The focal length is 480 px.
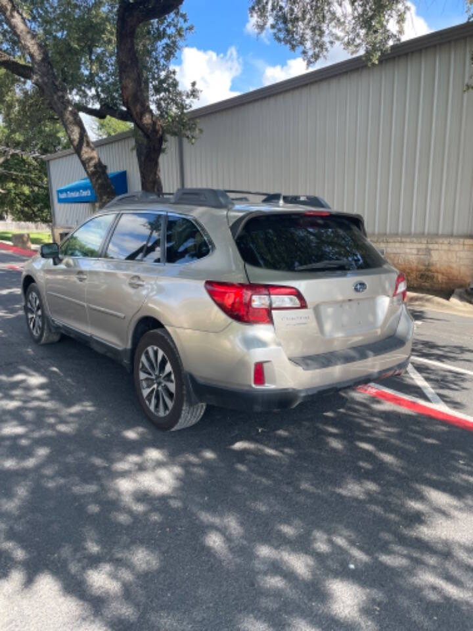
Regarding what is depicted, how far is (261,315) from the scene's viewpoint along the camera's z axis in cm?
306

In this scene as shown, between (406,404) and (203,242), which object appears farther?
(406,404)

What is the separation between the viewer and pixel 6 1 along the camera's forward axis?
970 centimetres

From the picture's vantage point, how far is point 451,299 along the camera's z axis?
9.20 m

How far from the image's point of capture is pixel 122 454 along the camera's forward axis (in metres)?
3.47

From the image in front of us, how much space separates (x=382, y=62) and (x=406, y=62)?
56 cm

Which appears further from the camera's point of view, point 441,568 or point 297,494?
point 297,494

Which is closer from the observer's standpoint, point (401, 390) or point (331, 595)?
point (331, 595)

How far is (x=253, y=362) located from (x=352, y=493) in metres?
1.02

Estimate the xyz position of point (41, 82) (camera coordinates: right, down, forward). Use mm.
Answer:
(-4080, -4879, 10148)

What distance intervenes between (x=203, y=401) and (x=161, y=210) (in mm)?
1634

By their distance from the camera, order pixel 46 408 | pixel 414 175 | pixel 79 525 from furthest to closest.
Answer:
pixel 414 175, pixel 46 408, pixel 79 525

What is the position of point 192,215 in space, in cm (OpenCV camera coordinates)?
(-33, -75, 364)

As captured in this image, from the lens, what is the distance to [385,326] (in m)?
3.68

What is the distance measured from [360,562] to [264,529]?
537 millimetres

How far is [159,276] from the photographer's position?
366 centimetres

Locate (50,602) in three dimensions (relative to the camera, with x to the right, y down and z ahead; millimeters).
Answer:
(-836, 1291, 2182)

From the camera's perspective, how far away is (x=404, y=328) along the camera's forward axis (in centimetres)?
387

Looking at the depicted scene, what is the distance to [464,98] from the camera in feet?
30.1

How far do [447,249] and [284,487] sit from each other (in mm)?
8180

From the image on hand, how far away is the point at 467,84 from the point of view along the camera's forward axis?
28.4 ft

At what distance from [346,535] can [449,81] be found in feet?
31.3

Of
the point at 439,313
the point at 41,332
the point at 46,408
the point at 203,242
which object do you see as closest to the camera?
the point at 203,242
